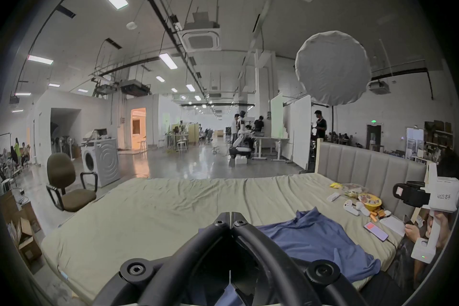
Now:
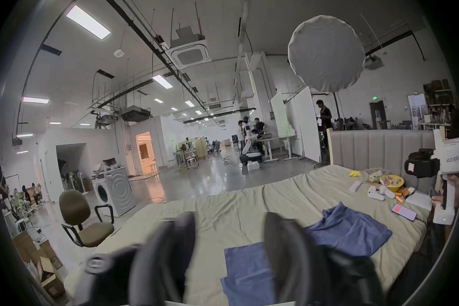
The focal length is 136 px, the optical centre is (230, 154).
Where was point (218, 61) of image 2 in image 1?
[228, 52]
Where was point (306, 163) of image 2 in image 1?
[293, 168]
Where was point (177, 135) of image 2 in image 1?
[172, 117]
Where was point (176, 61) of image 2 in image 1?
[186, 43]
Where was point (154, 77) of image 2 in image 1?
[161, 55]
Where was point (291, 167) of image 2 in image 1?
[277, 168]
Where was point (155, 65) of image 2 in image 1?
[164, 43]
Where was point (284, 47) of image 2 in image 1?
[294, 51]
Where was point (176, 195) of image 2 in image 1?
[161, 174]
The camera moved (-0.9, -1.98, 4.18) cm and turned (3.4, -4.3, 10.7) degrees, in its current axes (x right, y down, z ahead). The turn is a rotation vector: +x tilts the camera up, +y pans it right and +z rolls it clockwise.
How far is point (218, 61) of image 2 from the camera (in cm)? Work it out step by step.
In image 1: (228, 52)
Lens distortion: too large to triangulate
Depth by eye ≈ 584.0 cm
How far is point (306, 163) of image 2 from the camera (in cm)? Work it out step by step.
In image 1: (293, 168)
Lens distortion: too large to triangulate
Depth by eye ≈ 302.7 cm
